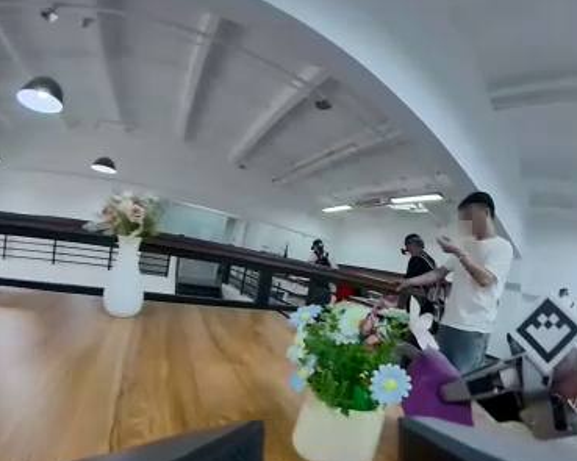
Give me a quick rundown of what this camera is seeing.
A wooden tabletop fills the foreground, with flowers in a pale pot up close and more flowers in a white vase further back. Behind it is a white-walled room with dark railings, hanging lamps and beams on the ceiling. A person in a white t-shirt stands on the right, with other people further back.
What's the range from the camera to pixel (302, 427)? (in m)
Maybe 0.190 m.
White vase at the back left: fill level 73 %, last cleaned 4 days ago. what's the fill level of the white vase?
73 %
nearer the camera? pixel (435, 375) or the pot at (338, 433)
The pot at (338, 433) is closer to the camera.
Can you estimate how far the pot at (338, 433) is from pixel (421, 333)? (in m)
It comes to 0.146 m.
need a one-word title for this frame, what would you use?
Flowers
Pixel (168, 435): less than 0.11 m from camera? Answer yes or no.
No
